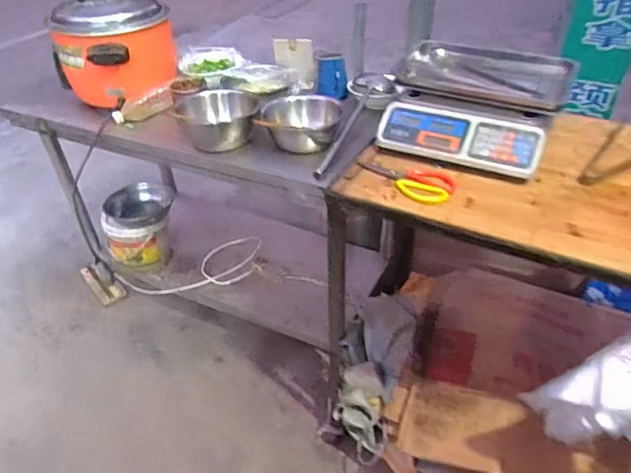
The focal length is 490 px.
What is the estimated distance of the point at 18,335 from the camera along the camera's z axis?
68.02 inches

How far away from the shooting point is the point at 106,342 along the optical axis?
1699 mm

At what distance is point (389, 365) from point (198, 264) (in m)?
0.808

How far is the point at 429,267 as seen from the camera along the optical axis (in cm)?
152.9

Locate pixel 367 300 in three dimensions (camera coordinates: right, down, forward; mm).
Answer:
(162, 197, 1512)

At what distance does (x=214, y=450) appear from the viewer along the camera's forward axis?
1.414 meters

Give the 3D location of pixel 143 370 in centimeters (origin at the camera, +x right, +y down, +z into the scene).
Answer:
(-56.9, 44.4, 162.5)

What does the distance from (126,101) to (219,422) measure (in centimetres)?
96.2

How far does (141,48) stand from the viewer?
52.62 inches

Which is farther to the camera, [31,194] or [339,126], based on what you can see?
[31,194]

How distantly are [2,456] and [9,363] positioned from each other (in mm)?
339

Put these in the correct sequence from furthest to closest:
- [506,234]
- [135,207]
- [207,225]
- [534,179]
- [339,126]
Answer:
[207,225]
[135,207]
[339,126]
[534,179]
[506,234]

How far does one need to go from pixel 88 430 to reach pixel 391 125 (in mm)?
1236

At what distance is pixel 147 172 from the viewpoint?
223.4 cm

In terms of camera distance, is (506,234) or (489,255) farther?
(489,255)

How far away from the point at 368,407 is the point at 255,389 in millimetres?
426

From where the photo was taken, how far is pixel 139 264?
1663mm

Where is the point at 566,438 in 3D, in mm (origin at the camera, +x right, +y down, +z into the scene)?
(431, 348, 843)

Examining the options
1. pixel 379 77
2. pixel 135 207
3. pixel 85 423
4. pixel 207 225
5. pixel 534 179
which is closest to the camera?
pixel 534 179

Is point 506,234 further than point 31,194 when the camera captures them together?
No

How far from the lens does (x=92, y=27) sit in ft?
4.178

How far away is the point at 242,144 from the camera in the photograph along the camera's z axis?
1.178m

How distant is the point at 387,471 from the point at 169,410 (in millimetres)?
685
